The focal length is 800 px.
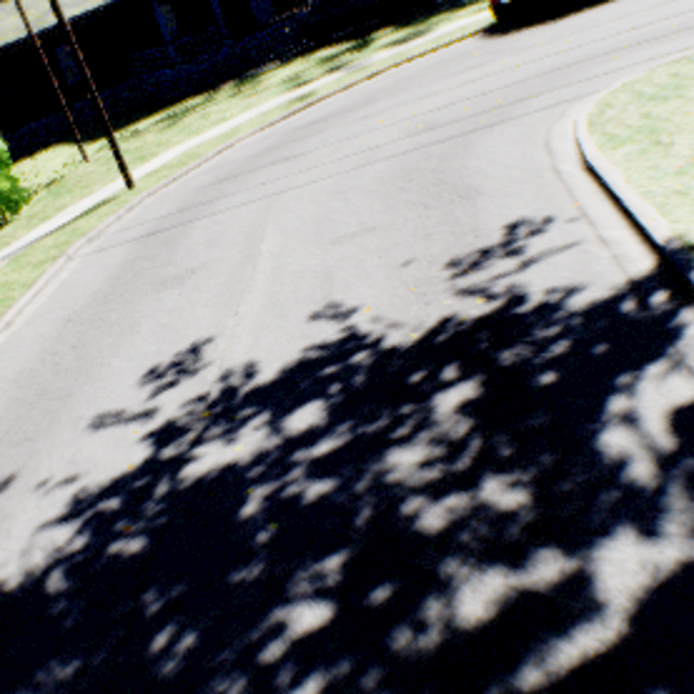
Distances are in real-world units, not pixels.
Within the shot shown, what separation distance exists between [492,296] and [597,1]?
574 inches

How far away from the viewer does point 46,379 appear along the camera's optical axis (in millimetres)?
9716

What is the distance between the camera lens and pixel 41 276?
13.7 m

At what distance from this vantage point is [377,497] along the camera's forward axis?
604 centimetres

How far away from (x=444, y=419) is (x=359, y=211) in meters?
5.70

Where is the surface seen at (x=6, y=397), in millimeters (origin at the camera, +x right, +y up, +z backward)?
(-4311, -645, -9595)

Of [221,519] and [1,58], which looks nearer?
[221,519]

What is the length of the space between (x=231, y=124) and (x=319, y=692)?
732 inches

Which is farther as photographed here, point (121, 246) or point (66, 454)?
point (121, 246)

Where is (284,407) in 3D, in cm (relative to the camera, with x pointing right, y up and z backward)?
(-62, -54, -751)

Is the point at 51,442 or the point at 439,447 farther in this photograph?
the point at 51,442

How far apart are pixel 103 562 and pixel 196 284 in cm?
561

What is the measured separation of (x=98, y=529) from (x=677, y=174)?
23.1 ft

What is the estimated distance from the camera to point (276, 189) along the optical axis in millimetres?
14197

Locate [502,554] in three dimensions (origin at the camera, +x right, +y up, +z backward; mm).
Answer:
(892, -1251, -5274)

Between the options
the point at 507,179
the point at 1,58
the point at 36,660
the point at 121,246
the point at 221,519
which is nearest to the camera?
the point at 36,660

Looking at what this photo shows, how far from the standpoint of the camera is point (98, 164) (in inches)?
895

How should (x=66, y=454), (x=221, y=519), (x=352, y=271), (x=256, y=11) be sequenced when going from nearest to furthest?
(x=221, y=519)
(x=66, y=454)
(x=352, y=271)
(x=256, y=11)

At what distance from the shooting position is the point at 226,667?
196 inches

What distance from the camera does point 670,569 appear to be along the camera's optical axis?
193 inches

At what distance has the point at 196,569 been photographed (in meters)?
5.84

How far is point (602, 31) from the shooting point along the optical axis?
1682cm

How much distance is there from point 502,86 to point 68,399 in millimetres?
10439
